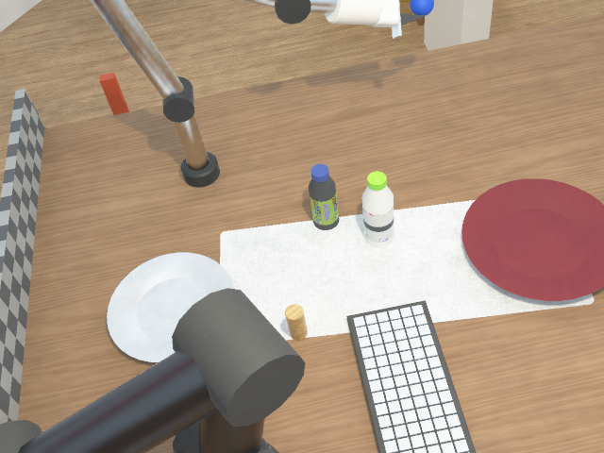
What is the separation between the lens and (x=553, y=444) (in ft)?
3.19

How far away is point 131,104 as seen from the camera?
2.71 m

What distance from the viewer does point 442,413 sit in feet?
3.29

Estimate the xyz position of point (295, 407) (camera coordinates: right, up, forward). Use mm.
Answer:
(-9, -271, 1052)

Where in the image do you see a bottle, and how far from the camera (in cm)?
[323, 198], 119.6 cm

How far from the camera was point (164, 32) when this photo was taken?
299.4cm

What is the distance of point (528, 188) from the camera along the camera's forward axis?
1250 mm

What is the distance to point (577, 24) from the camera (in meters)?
1.56

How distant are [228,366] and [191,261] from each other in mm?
554

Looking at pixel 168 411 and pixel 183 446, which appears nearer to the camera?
pixel 168 411

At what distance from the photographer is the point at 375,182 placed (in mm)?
1119

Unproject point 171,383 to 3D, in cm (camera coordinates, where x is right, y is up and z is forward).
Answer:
(-13.5, -16.3, 72.7)

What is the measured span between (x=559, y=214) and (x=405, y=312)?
13.44 inches

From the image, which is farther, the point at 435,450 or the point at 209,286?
the point at 209,286

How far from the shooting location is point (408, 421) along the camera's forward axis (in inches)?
39.38

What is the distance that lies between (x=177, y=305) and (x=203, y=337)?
1.563 feet

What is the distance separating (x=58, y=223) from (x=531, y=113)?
3.118 ft
